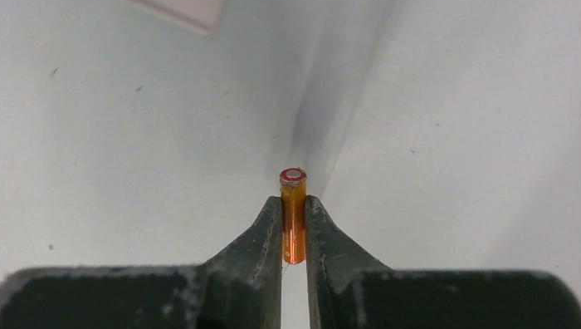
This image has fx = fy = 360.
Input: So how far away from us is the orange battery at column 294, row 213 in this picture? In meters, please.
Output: About 0.139 m
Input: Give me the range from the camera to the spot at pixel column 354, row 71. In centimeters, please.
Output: About 14.6 cm
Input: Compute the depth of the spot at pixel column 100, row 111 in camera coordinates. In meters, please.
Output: About 0.155 m
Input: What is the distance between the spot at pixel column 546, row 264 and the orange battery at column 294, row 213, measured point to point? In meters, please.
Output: About 0.146 m
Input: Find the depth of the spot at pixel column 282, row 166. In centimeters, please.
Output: About 16.4 cm
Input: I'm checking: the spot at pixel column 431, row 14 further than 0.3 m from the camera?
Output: Nope
